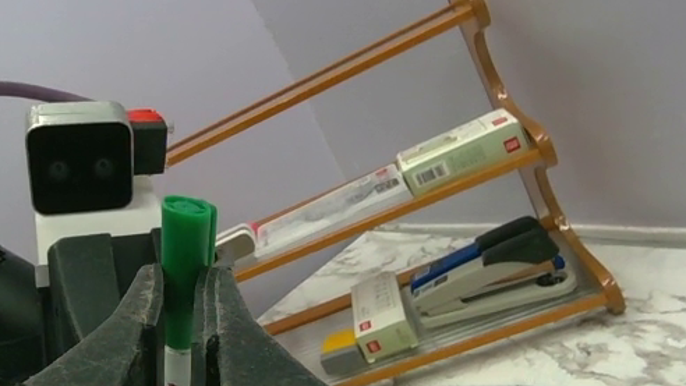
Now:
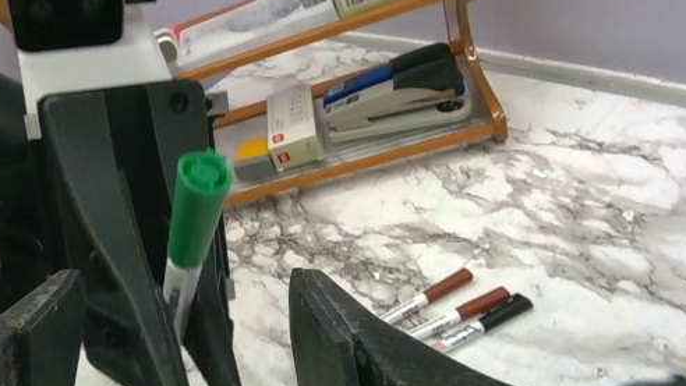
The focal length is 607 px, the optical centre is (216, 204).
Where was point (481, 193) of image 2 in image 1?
[609, 370]
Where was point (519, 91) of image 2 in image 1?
[628, 260]
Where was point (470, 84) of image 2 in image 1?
[569, 254]
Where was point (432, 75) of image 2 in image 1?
[524, 247]
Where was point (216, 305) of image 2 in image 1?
moved
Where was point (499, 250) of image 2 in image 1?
out of view
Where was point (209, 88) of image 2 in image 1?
[292, 289]
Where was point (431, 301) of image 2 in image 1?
out of view
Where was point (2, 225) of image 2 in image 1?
hidden
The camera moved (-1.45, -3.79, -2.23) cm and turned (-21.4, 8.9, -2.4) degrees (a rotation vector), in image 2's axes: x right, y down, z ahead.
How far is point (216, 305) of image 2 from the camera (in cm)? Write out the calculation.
In image 1: it moved, so can't triangulate
Estimated depth ~ 18.8 cm
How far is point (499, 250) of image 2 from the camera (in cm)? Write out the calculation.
In image 1: out of view, so can't triangulate
Estimated depth ~ 50.7 cm
